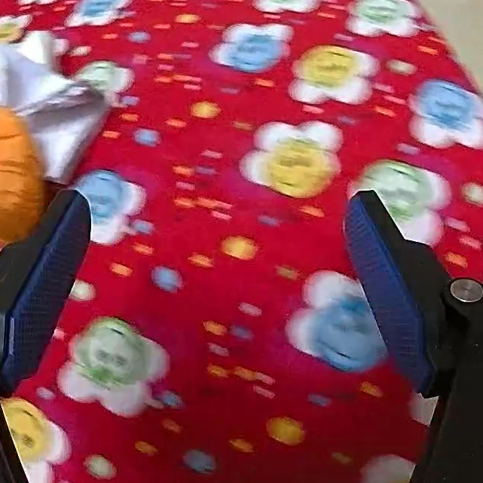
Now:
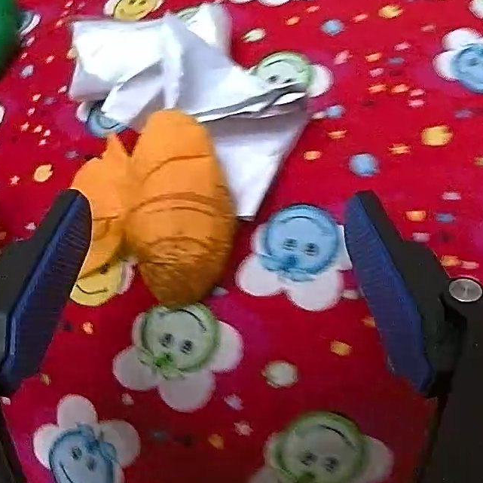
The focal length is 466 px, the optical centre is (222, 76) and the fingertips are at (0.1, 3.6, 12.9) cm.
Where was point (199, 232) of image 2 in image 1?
[14, 186]
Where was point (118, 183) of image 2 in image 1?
out of view
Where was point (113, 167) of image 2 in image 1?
out of view
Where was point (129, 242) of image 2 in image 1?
out of view
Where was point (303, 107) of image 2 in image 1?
[100, 98]
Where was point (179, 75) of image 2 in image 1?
[4, 83]
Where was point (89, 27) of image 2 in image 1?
out of view
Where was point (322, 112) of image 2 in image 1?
[120, 102]
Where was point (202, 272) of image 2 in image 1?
[21, 216]
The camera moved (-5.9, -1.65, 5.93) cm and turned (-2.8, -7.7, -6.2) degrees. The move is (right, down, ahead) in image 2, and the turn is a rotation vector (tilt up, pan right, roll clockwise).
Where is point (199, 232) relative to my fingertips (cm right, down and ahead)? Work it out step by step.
In image 1: (14, 186)
Lens distortion: too large to triangulate
Estimated depth ~ 12.8 cm
Right of the camera ~ -0.7 cm
Down from the camera ~ 4.5 cm
From the fingertips = (right, down, depth) - fingertips = (-0.7, 4.5, 12.8) - (0.1, 3.6, 12.9) = (-0.8, 0.9, -0.1) cm
Between the fingers? yes
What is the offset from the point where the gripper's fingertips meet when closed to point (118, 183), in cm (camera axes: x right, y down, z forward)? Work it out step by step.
In image 1: out of view, so can't triangulate
Estimated depth ~ 15.1 cm
Right of the camera ~ -3.5 cm
Down from the camera ~ 3.6 cm
From the fingertips = (right, down, depth) - fingertips = (-3.5, 3.6, 15.1) - (0.1, 3.6, 12.9) = (-3.6, 0.0, 2.2) cm
Between the fingers? no
